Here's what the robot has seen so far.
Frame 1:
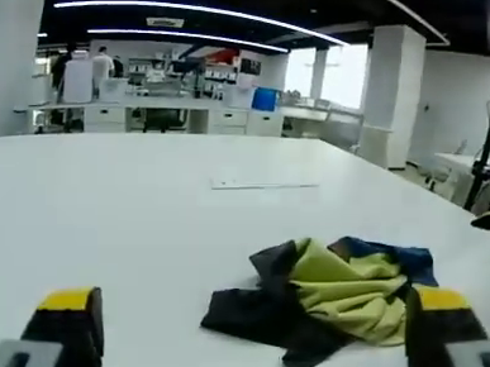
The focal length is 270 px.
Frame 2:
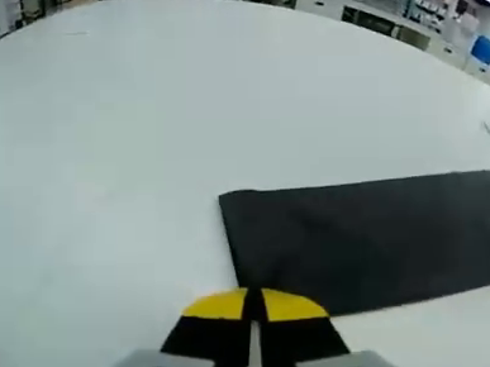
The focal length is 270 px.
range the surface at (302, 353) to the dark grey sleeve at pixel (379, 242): 0.12 meters
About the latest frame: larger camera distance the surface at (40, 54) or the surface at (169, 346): the surface at (40, 54)
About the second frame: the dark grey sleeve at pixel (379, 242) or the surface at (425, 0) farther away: the surface at (425, 0)
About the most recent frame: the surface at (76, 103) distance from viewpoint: 0.26 meters
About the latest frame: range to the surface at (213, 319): 0.09 meters
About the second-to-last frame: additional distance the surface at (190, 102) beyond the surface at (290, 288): 2.57 meters
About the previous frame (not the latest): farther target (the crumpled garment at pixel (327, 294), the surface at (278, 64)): the surface at (278, 64)
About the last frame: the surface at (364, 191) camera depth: 0.20 meters
